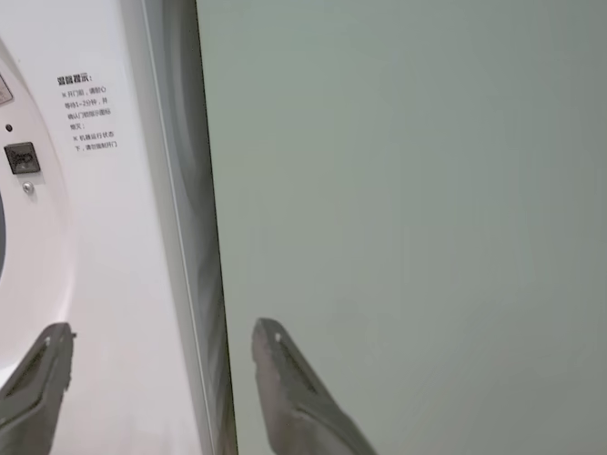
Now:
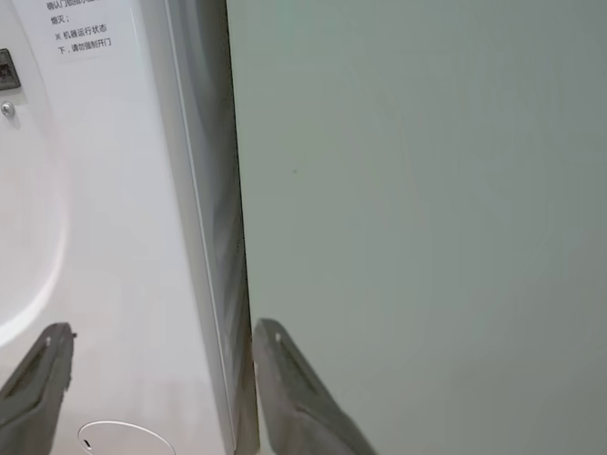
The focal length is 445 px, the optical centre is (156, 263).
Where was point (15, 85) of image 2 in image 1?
[36, 170]
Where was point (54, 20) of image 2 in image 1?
[72, 126]
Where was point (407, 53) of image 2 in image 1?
[346, 158]
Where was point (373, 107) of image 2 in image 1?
[323, 197]
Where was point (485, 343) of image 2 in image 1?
[430, 387]
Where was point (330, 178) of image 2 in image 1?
[292, 250]
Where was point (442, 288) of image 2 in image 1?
[389, 340]
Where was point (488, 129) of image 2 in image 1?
[413, 215]
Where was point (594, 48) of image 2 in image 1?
[489, 157]
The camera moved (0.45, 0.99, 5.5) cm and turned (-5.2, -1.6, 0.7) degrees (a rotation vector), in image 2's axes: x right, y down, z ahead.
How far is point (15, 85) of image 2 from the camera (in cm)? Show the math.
Match in image 1: (36, 170)
Lens distortion: small
Corrected for the turn = (36, 170) rotated by (5.2, 1.6, -0.7) degrees = (45, 129)
Disparity in y = 129 - 85 = 44 px
Pixels from centre = 129 - 263 = -134 px
Depth = (focal length × move down - pixels from centre × move ahead) / disparity = (445 × 0.99 - (-134) × 5.5) / 44 = (440.55 - (-737)) / 44 = 1177.55 / 44 = 26.8 cm
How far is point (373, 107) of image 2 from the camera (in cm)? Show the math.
Match in image 1: (323, 197)
Lens distortion: small
Corrected for the turn = (323, 197) rotated by (5.2, 1.6, -0.7) degrees = (339, 152)
Disparity in y = 152 - 107 = 45 px
Pixels from centre = 152 - 263 = -111 px
Depth = (focal length × move down - pixels from centre × move ahead) / disparity = (445 × 0.99 - (-111) × 5.5) / 45 = (440.55 - (-610.5)) / 45 = 1051.05 / 45 = 23.4 cm
